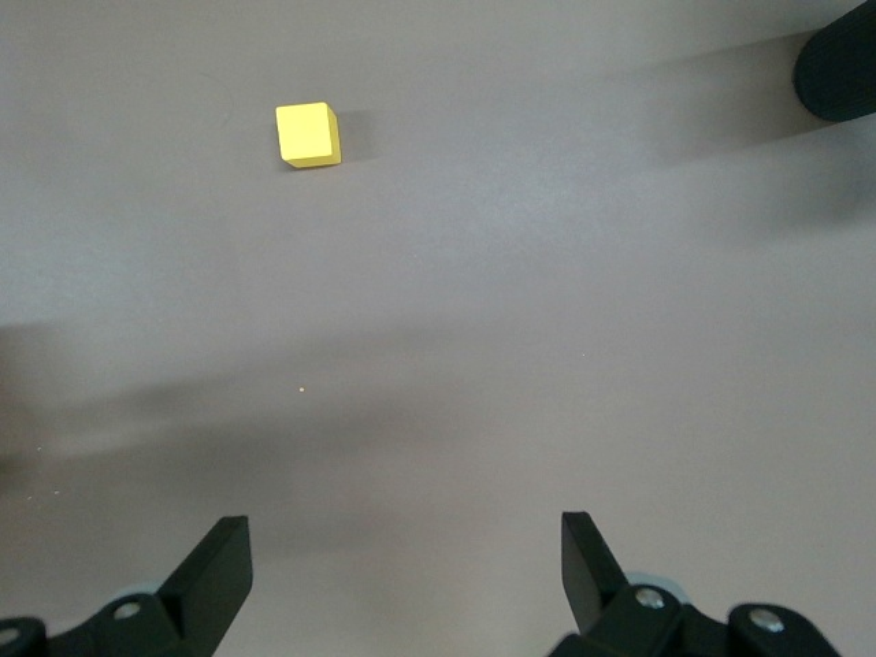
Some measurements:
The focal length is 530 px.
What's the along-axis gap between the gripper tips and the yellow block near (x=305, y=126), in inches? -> Approximately 14.3 inches
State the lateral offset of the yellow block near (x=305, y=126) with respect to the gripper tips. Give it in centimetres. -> Left by 11.4 centimetres
